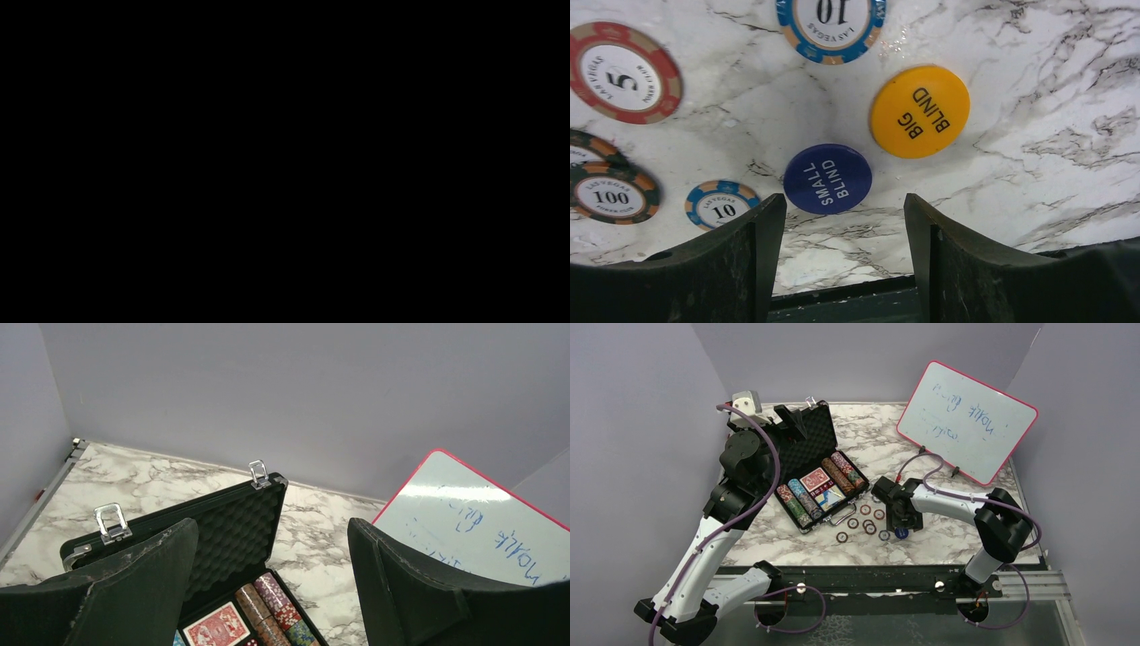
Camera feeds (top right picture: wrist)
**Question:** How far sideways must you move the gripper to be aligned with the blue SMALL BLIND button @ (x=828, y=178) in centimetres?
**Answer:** 1.0 centimeters left

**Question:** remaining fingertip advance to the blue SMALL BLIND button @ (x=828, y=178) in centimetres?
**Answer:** approximately 1.2 centimeters

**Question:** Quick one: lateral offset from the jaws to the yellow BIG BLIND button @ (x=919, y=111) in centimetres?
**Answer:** 3.5 centimeters right

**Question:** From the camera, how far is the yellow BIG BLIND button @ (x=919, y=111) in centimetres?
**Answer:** approximately 13.9 centimeters

